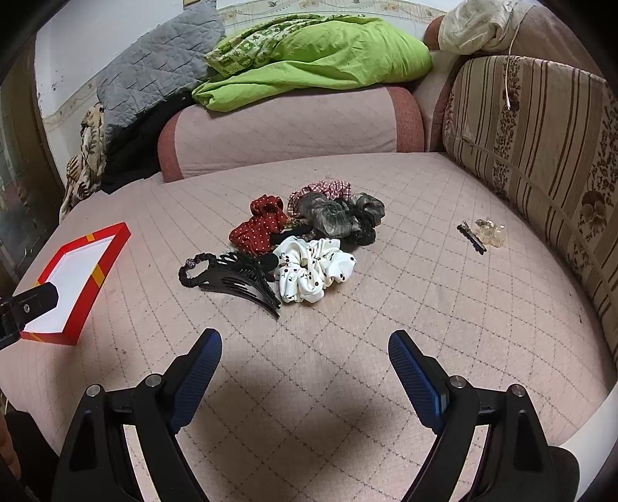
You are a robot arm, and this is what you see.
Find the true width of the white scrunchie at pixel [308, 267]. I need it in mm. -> 77 millimeters
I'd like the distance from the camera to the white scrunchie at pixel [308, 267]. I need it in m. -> 0.221 meters
